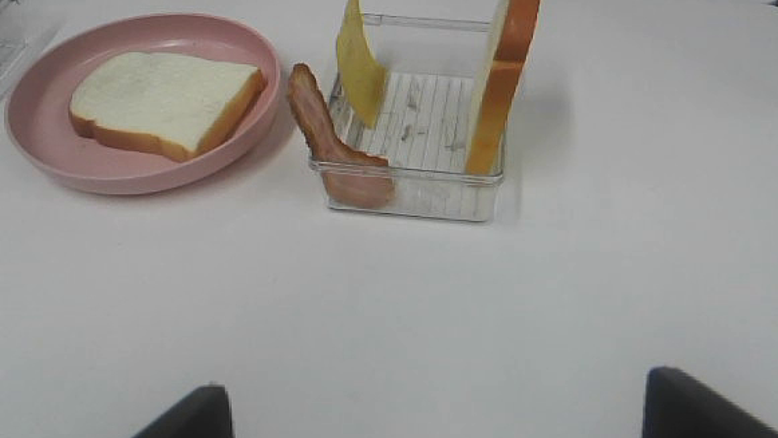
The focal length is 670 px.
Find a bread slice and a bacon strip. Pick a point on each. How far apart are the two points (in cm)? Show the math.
Bread slice: pixel (170, 105), depth ~ 51.2 cm
Bacon strip: pixel (364, 192), depth ~ 46.3 cm
Offset in the image plane ~ 16.7 cm
Depth offset = 51.2 - 46.3 = 4.9 cm
Total distance = sqrt(offset in the image plane**2 + depth offset**2) = sqrt(16.7**2 + 4.9**2) = 17.4 cm
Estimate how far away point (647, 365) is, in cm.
40.4
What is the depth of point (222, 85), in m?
0.530
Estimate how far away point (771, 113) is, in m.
0.560
